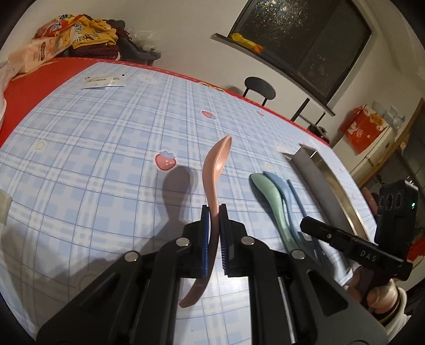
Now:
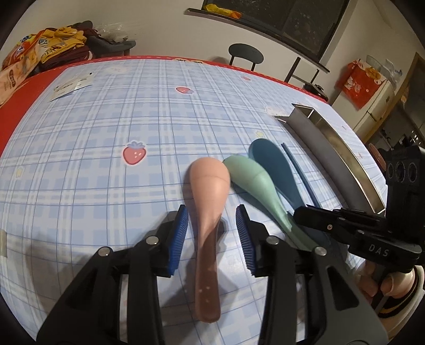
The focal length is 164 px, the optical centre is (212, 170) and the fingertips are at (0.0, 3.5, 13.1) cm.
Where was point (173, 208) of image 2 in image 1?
[197, 215]
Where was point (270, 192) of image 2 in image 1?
[278, 203]
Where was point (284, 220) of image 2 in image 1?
[285, 232]
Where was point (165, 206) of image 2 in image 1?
[190, 211]
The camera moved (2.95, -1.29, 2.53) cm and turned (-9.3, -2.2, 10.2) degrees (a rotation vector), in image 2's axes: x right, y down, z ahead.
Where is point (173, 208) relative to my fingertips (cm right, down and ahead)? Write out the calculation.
In image 1: (197, 215)
Lens distortion: small
Corrected for the turn = (197, 215) rotated by (9.3, 2.2, -10.2) degrees = (209, 189)
Parallax in x = 209 - 173 = 36 px
Pixels from centre = 209 - 212 = -3 px
Depth = (focal length × move right - pixels from centre × move ahead) / parallax = (164 × 2.95 - (-3) × 2.53) / 36 = (483.8 - (-7.59)) / 36 = 491.39 / 36 = 13.6 cm
Right of the camera ≈ -3.4 cm
Down from the camera ≈ 3.3 cm
Offset = (right, down, depth) - fingertips = (-3.4, 3.3, 13.6) - (0.0, 3.5, 13.1) = (-3.4, -0.2, 0.5) cm
Would closing now pinch that exact spot? maybe
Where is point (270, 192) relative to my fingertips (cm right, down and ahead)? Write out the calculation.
In image 1: (278, 203)
Lens distortion: too large to triangulate
Depth by eye ≈ 14.7 cm
Right of the camera ≈ 5.5 cm
Down from the camera ≈ 2.0 cm
Offset = (right, down, depth) - fingertips = (5.5, 2.0, 14.7) - (0.0, 3.5, 13.1) = (5.5, -1.5, 1.6) cm
Would closing now pinch that exact spot? no
